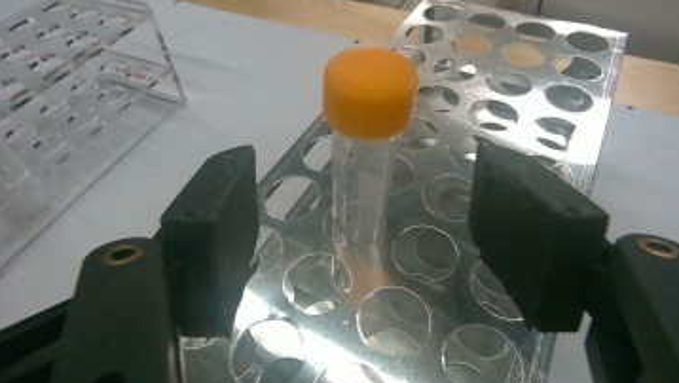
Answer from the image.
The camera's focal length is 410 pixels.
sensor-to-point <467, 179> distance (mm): 140
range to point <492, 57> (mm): 186
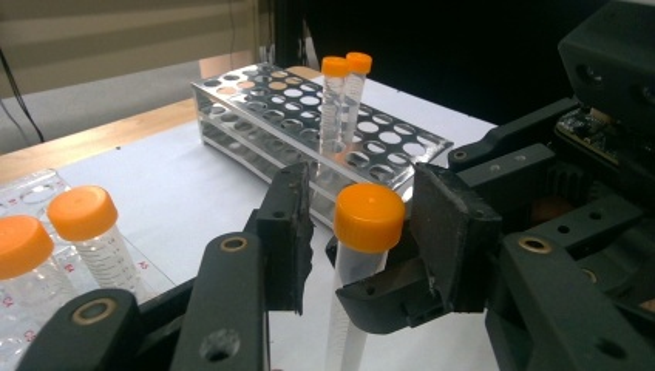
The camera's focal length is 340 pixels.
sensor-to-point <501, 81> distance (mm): 987
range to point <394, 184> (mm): 230
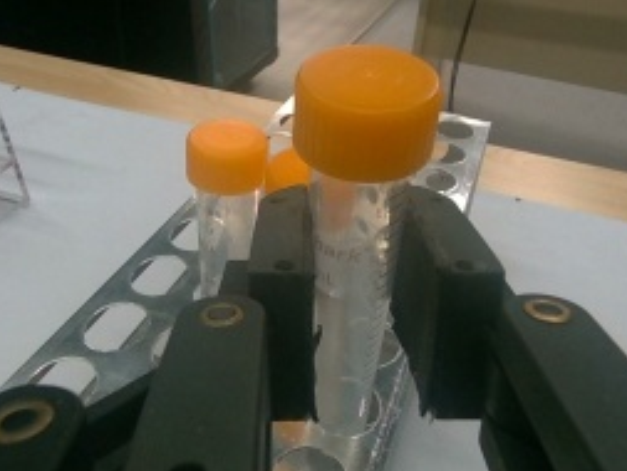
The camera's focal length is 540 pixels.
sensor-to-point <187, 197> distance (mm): 335
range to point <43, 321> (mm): 255
